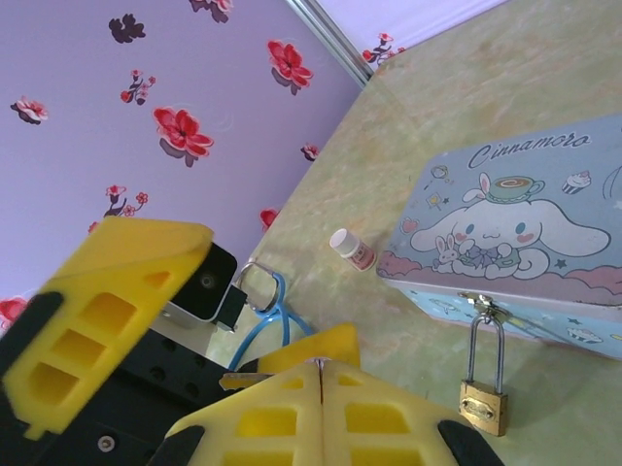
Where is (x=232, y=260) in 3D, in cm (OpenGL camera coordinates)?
(-4.5, -1.5, -21.0)

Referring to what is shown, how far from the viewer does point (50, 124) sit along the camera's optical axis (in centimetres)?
60.4

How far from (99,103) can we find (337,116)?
0.484 m

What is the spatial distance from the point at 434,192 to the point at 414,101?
34.9 cm

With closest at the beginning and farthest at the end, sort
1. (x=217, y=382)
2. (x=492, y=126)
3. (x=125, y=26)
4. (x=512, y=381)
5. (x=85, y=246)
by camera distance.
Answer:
(x=85, y=246) < (x=217, y=382) < (x=512, y=381) < (x=492, y=126) < (x=125, y=26)

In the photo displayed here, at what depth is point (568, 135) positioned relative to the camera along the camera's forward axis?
0.241 m

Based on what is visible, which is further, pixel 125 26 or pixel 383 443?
pixel 125 26

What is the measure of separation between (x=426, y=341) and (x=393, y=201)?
0.205m

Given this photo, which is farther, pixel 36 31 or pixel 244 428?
pixel 36 31

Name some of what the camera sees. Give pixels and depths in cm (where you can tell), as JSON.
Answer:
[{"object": "cartoon-printed blue tin", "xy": [525, 234], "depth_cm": 22.4}, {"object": "slim dark metal key", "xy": [240, 382]}, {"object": "small brass padlock", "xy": [483, 406], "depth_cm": 23.9}]

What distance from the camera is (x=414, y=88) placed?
62.7 centimetres

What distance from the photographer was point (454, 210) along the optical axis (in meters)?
0.279

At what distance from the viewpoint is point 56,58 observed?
1.981ft

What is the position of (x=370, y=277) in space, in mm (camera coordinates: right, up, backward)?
(64, -48, -422)

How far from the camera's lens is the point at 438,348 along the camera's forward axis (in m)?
0.308

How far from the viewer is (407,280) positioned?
0.895ft

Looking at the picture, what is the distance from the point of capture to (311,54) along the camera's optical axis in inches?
32.64

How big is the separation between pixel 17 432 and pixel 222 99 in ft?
2.386
